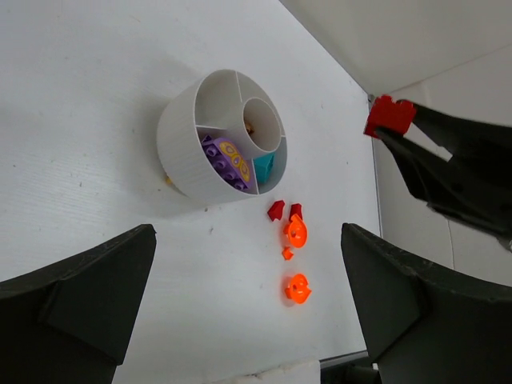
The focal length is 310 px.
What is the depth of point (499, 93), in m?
0.784
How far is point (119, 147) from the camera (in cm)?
33.7
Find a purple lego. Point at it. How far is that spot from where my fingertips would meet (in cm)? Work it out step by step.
Where the fingertips would meet: at (245, 230), depth ≈ 14.9 cm
Purple lego: at (226, 160), depth ≈ 30.1 cm
Forward = object depth - fingertip depth = 30.1 - 14.9 = 15.2 cm
Right of the fingertips ≈ -2.4 cm
Down from the fingertips ≈ -5.1 cm
Total distance = sqrt(forward^2 + right^2 + down^2) = sqrt(15.2^2 + (-2.4)^2 + (-5.1)^2) = 16.2 cm
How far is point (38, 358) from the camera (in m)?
0.073
